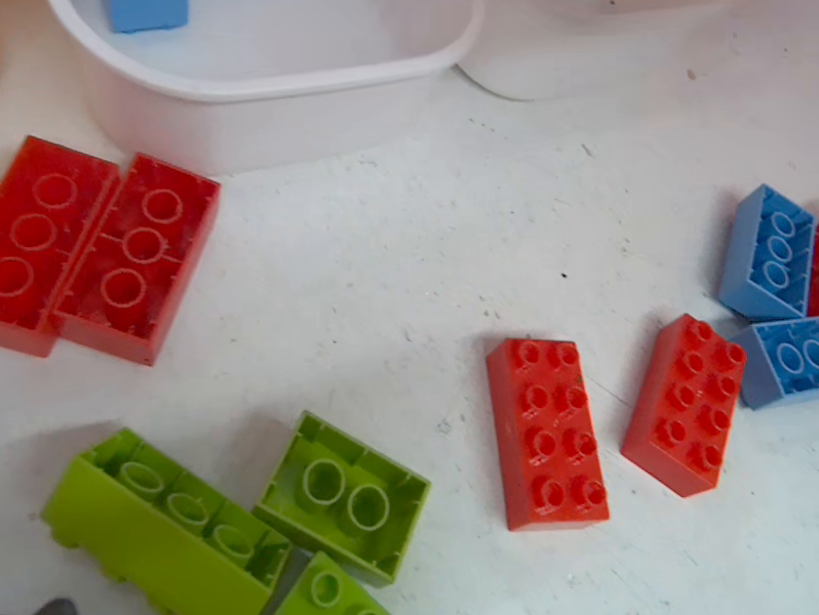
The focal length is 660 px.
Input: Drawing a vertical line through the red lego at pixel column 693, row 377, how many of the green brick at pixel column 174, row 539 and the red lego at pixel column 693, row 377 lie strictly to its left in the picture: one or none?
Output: one
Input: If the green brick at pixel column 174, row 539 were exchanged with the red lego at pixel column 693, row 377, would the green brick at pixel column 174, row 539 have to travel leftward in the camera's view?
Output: no
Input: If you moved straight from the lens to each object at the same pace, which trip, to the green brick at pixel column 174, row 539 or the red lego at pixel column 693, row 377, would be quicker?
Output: the green brick
